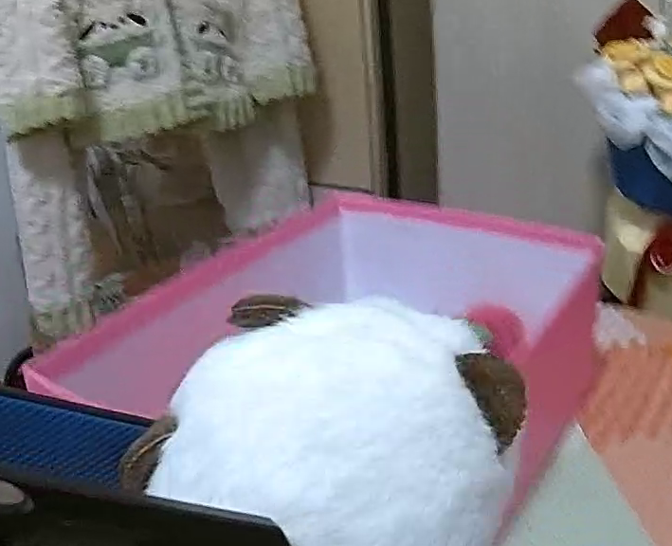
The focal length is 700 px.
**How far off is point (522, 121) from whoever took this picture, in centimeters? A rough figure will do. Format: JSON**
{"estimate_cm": 105}

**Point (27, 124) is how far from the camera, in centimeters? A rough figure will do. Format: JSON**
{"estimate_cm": 91}

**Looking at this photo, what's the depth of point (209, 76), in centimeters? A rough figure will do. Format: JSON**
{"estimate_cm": 112}

